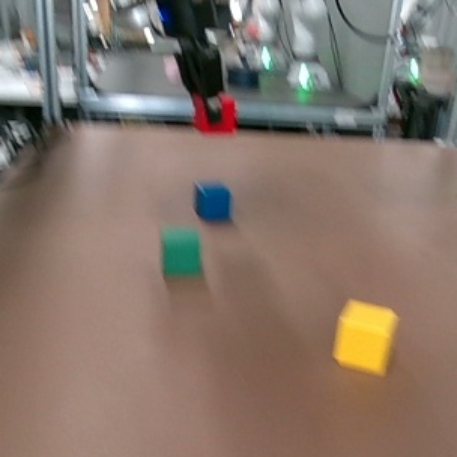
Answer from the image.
If the yellow block seen at column 364, row 325 should be pushed away from the blue cube seen at column 214, row 200, do the fingers go on its left or right side in the camera image?
left

Pushing the blue cube seen at column 214, row 200 away from the yellow block seen at column 364, row 325: left or right, camera view?
left

Assuming the yellow block seen at column 364, row 325 and the blue cube seen at column 214, row 200 were identical in real size, which would cover more pixels, the yellow block seen at column 364, row 325 or the blue cube seen at column 214, row 200?
the yellow block

In a NumPy image array indexed as img[row, col] with row 0 at the top, is the row index of the yellow block seen at column 364, row 325 larger than that of the green cube seen at column 181, row 242?
yes

